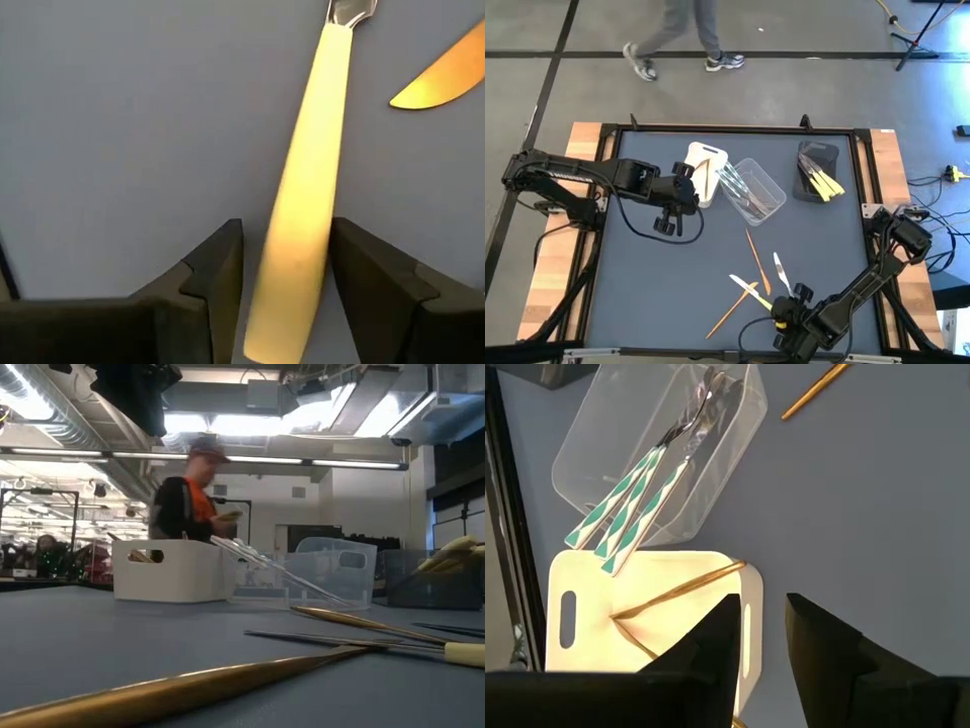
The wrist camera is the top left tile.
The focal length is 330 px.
Which horizontal and vertical shift centers the end effector on the yellow-handled utensil at (x=303, y=203)? Use a full sentence.
Lining the jaws up with the yellow-handled utensil at (x=303, y=203) requires a translation of 0.2 cm to the right and 1.6 cm up.
